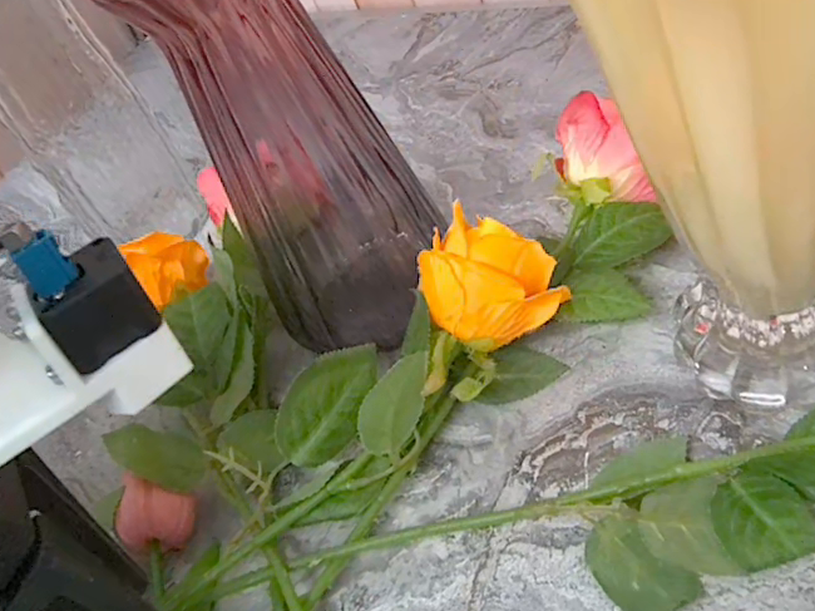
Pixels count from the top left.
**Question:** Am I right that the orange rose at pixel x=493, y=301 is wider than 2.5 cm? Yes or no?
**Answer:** Yes.

